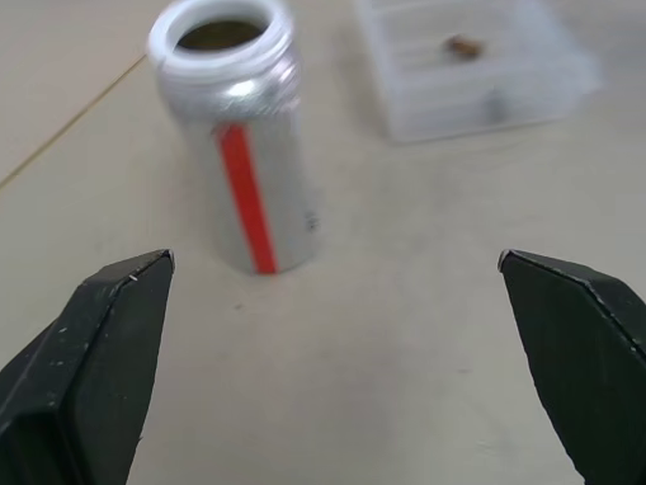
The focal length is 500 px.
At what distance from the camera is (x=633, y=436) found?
0.223ft

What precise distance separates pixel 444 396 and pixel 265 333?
0.073 metres

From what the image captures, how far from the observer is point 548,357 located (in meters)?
0.088

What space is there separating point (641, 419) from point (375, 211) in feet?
0.576

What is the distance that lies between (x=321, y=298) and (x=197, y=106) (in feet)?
0.315

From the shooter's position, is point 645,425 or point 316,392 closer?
point 645,425

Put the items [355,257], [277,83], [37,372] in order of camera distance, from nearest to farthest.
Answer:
[37,372], [277,83], [355,257]

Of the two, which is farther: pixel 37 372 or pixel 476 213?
pixel 476 213

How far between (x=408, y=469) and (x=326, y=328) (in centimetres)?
6.1

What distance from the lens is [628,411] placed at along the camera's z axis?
0.069m

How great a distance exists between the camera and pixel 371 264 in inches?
8.67

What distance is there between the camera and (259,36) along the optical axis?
16.8 cm

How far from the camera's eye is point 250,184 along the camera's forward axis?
18.1cm

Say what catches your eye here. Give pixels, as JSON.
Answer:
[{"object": "frosty clear plastic box", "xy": [468, 47]}]

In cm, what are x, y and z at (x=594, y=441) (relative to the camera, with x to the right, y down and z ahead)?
(4.0, 2.9, 7.6)

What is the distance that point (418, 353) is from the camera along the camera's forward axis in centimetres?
19.3

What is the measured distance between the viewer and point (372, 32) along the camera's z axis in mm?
273

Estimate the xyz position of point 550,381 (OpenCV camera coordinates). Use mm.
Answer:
(38, 24, 87)
